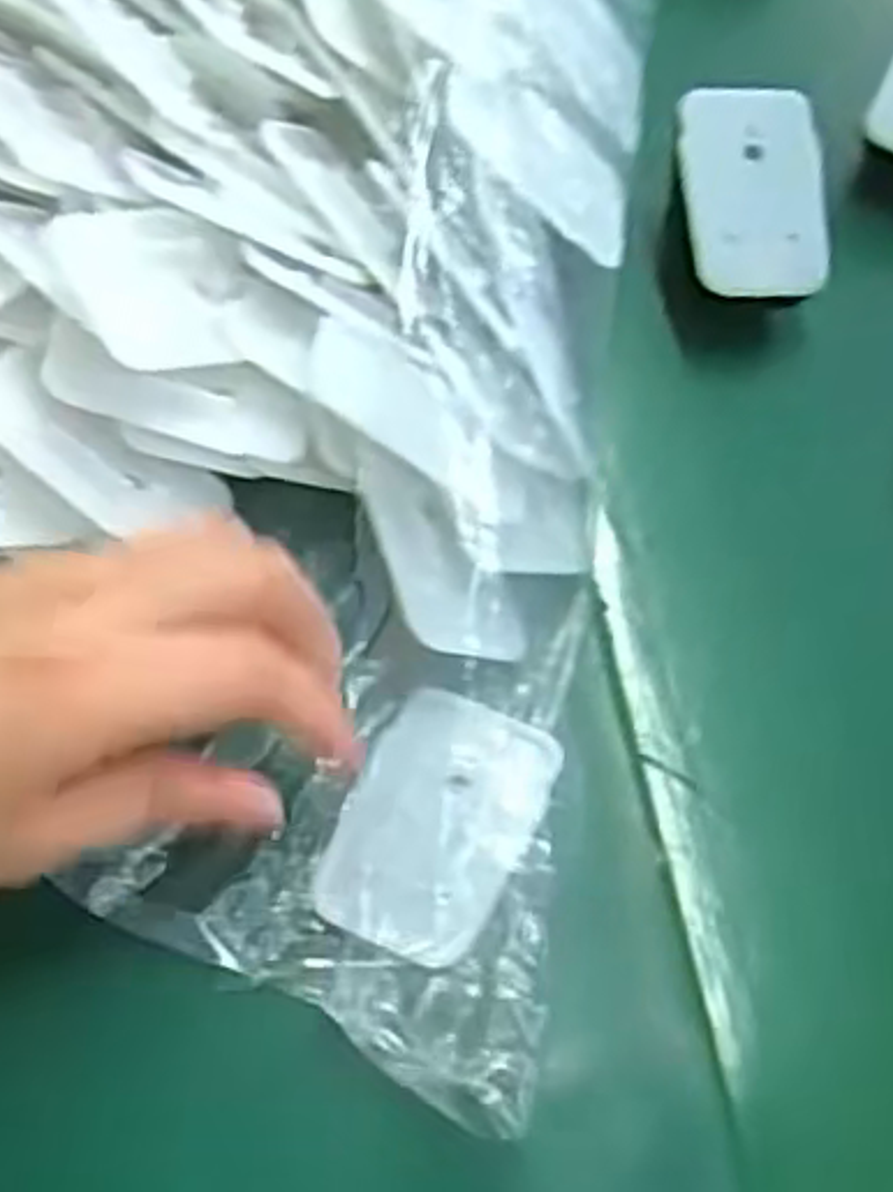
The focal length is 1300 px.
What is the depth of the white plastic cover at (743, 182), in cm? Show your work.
Edges: (750, 88), (750, 301)
Actual size ≈ 6.6 cm
Apparent size = 301 − 88 = 213 px
Depth = focal length × actual size / apparent size = 1300 × 6.6 / 213 = 40.3 cm
